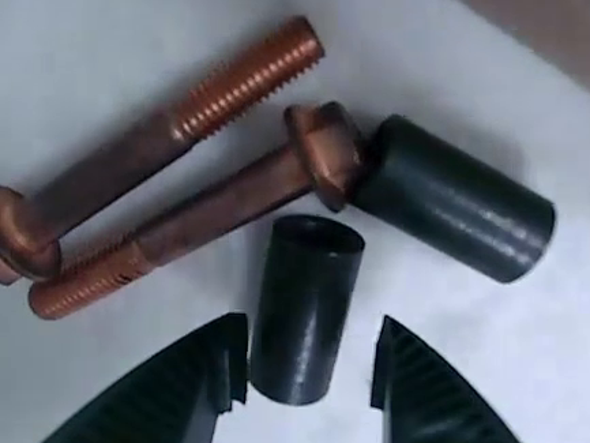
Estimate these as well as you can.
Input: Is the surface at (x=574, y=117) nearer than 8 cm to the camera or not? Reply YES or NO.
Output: NO
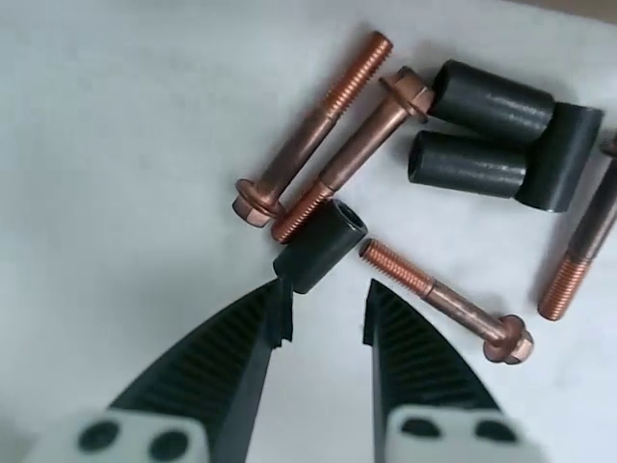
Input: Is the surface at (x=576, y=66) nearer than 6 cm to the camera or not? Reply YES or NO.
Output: NO
